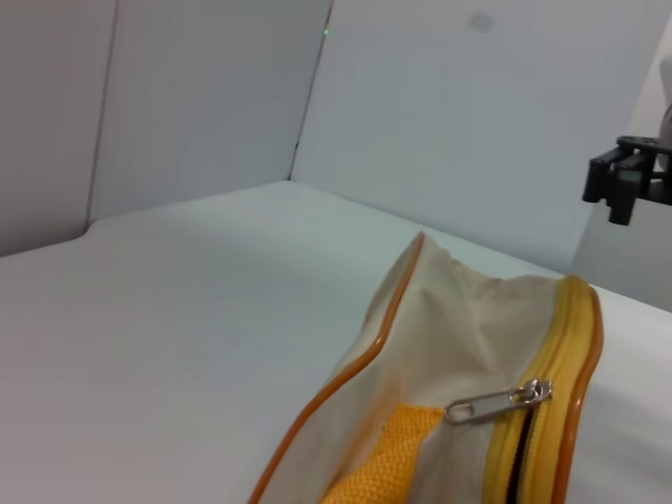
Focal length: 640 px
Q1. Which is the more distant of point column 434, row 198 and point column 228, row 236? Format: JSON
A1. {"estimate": "point column 434, row 198"}

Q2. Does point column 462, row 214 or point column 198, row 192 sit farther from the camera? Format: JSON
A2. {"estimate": "point column 462, row 214"}

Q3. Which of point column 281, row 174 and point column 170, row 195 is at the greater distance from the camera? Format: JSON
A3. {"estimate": "point column 281, row 174"}

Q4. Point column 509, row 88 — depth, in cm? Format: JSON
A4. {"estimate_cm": 81.9}

